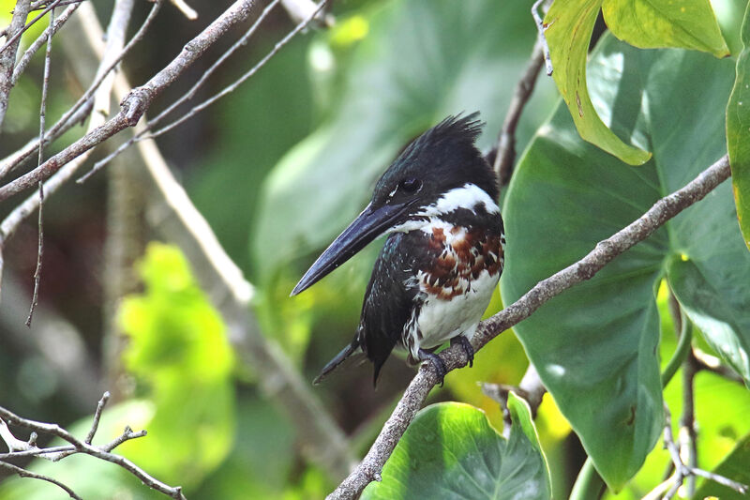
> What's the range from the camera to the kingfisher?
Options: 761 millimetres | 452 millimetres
761 millimetres
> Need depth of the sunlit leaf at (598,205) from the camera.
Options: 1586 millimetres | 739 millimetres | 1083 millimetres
739 millimetres
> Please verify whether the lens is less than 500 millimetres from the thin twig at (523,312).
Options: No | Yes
No
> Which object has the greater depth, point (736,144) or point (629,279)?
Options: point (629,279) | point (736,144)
point (629,279)
